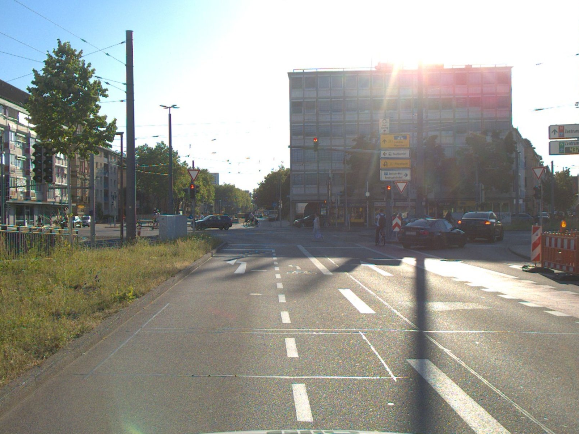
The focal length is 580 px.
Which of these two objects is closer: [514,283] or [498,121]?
[514,283]

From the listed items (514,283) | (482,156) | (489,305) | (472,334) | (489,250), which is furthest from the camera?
(482,156)

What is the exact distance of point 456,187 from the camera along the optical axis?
71696 millimetres

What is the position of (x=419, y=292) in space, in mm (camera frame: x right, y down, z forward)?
(2615, 1445, 11773)

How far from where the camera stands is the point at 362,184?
7340 cm

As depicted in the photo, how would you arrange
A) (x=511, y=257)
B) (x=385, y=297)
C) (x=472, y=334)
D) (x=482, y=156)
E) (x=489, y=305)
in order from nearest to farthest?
(x=472, y=334)
(x=489, y=305)
(x=385, y=297)
(x=511, y=257)
(x=482, y=156)

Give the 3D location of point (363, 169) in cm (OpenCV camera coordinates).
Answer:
(976, -598, 7758)

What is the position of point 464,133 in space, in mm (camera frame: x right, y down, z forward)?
(23127, -10465, 77319)

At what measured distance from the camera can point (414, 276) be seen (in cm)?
1508

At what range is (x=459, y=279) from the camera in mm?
14537

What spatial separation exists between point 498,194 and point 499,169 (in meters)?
7.08

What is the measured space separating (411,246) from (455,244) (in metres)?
2.66

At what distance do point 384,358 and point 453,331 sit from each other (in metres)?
1.86

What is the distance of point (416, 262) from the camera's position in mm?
19277

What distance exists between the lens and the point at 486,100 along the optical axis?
3019 inches

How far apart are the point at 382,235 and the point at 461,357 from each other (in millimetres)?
23360

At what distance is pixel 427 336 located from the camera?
747 cm

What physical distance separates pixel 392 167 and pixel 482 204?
39975 millimetres

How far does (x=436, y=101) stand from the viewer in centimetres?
7743

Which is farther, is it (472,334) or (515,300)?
(515,300)

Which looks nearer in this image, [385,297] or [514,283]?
[385,297]

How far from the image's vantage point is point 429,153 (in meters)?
71.1

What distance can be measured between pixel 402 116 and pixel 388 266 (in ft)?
205
